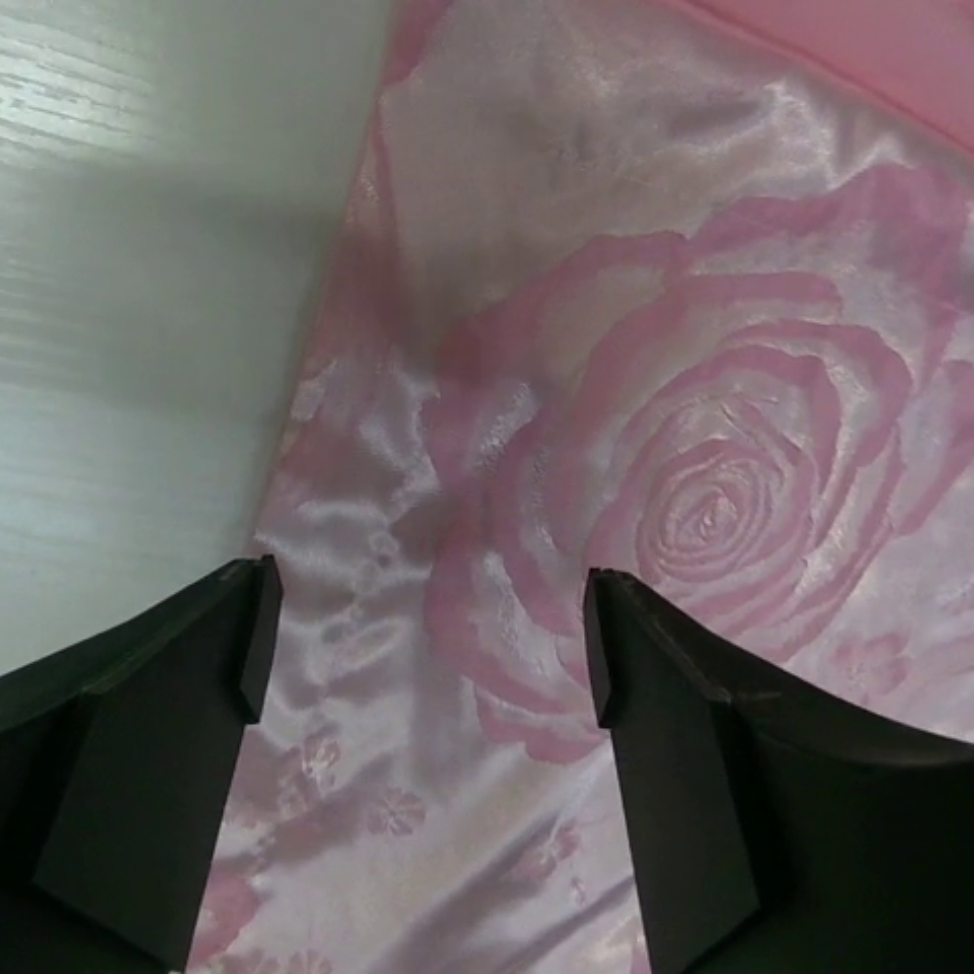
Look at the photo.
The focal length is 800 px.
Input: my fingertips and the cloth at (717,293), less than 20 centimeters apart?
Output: Yes.
